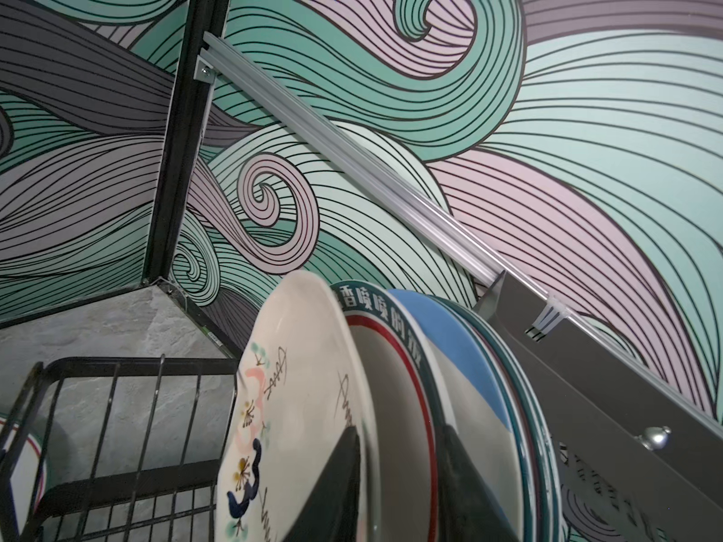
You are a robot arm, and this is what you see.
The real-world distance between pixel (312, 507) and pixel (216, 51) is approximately 0.509 m.
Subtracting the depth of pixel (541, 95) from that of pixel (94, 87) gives 0.126 m.
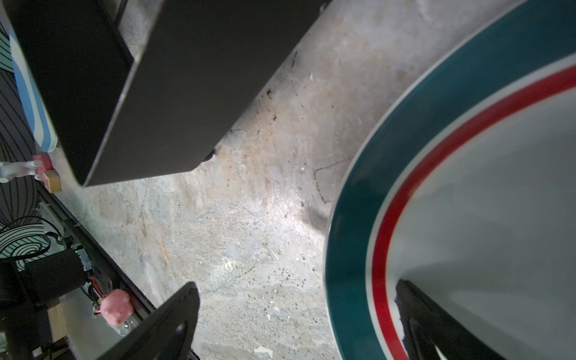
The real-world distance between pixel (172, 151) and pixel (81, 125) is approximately 0.049 m.
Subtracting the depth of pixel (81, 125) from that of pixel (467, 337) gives -0.040 m.
